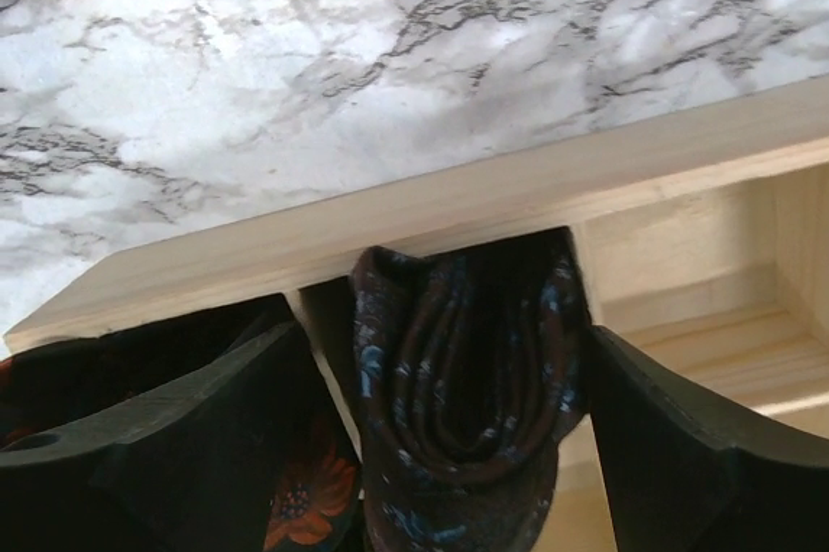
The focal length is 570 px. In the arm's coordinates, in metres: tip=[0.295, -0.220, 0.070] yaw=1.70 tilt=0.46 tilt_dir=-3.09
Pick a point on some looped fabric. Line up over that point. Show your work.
Looped fabric: pixel (468, 334)
Going straight down, the gripper lands at: (442, 337)
Error right in the picture: about 0.006 m
Error up in the picture: about 0.006 m
Picture right, in the arm's axes = (cos(yaw), sin(yaw)) = (cos(1.70), sin(1.70)) = (-0.129, 0.992)
Picture up, in the arm's axes = (-sin(yaw), cos(yaw)) = (-0.992, -0.129)
Move = error right * picture right + error up * picture up = 0.006 * (-0.129, 0.992) + 0.006 * (-0.992, -0.129) = (-0.007, 0.005) m
Goal = tip + move = (0.295, -0.220) + (-0.007, 0.005) = (0.288, -0.215) m
Length of the move = sqrt((-0.007)^2 + 0.005^2) = 0.009 m
Already lined up (within 0.02 m)? 0.009 < 0.02, so yes
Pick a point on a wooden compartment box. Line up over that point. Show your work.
Wooden compartment box: pixel (750, 229)
Going straight down, the gripper lands at: (442, 337)
Error right in the picture: about 0.108 m
Error up in the picture: about 0.009 m
Picture right, in the arm's axes = (cos(yaw), sin(yaw)) = (cos(1.70), sin(1.70)) = (-0.129, 0.992)
Picture up, in the arm's axes = (-sin(yaw), cos(yaw)) = (-0.992, -0.129)
Move = error right * picture right + error up * picture up = 0.108 * (-0.129, 0.992) + 0.009 * (-0.992, -0.129) = (-0.023, 0.106) m
Goal = tip + move = (0.295, -0.220) + (-0.023, 0.106) = (0.272, -0.114) m
Length of the move = sqrt((-0.023)^2 + 0.106^2) = 0.108 m
Already lined up (within 0.02 m)? 0.108 >= 0.02, so no
